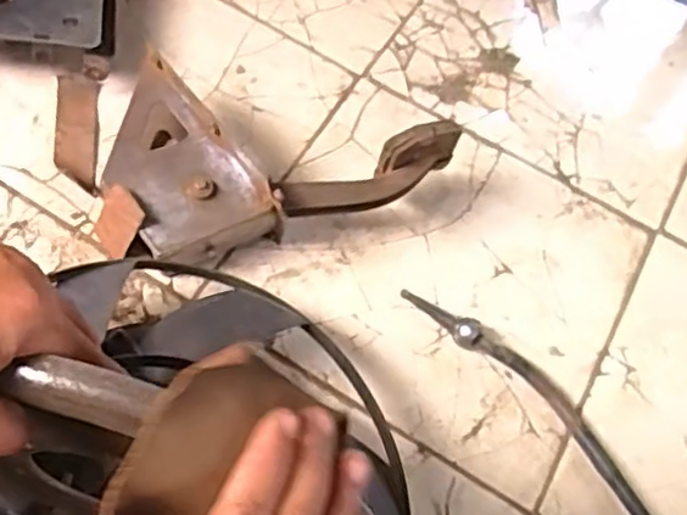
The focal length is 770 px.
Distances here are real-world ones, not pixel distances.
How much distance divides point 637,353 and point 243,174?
1.515 ft

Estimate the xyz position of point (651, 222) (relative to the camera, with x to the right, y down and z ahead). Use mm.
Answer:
(342, -36, 979)

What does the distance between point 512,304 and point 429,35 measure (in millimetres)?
386

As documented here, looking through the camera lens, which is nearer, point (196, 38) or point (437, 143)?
point (437, 143)

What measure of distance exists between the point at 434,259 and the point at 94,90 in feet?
1.447

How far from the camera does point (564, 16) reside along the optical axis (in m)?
1.119

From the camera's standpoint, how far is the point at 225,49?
97.0cm

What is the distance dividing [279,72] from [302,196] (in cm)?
22.8

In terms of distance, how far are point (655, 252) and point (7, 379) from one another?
2.699ft

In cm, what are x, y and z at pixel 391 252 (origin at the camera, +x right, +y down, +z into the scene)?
(4.7, -0.3, 88.9)

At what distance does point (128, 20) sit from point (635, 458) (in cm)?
75.7

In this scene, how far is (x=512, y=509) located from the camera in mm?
778

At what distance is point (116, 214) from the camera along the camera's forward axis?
77.3 cm

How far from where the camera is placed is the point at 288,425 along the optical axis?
1.004 feet

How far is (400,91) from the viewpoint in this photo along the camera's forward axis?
3.293ft

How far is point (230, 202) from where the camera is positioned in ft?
2.567

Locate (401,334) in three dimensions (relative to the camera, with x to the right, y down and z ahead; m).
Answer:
(0.056, 0.084, 0.841)

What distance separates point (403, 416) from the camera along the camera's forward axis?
0.801m

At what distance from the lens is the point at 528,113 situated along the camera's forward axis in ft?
3.366
